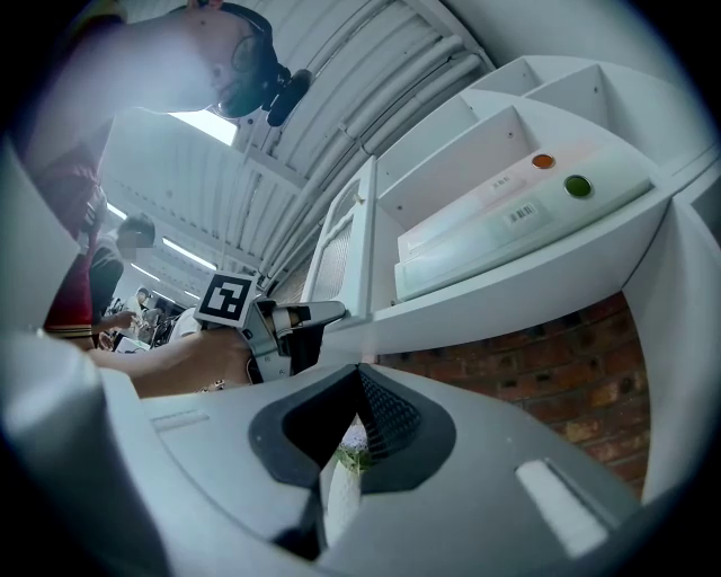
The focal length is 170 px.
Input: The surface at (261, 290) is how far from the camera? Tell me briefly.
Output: Looks like 3.013 m.
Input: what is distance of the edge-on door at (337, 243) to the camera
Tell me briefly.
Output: Roughly 0.491 m.
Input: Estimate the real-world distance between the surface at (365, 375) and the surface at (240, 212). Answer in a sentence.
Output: The distance is about 2.764 m.
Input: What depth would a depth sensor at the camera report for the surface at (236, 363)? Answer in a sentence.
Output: The depth is 0.153 m.
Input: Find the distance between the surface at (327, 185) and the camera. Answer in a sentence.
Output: That's 1.429 m.
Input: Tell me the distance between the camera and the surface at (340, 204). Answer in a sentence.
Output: The camera is 0.693 m from the surface at (340, 204).
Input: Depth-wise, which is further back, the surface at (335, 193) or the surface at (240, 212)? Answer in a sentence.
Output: It's the surface at (240, 212).
